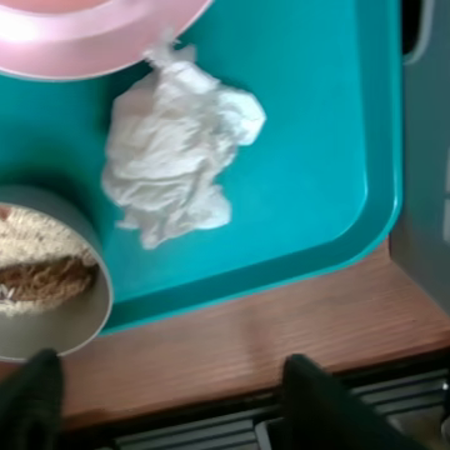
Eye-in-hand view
(1) Am I, at my fingertips, closer than 8 cm to the white tissue at <185, 118>?
Solution: nope
(2) How far are the fingers' ends from the pale pink bowl at <38, 39>?
Solution: 16.7 cm
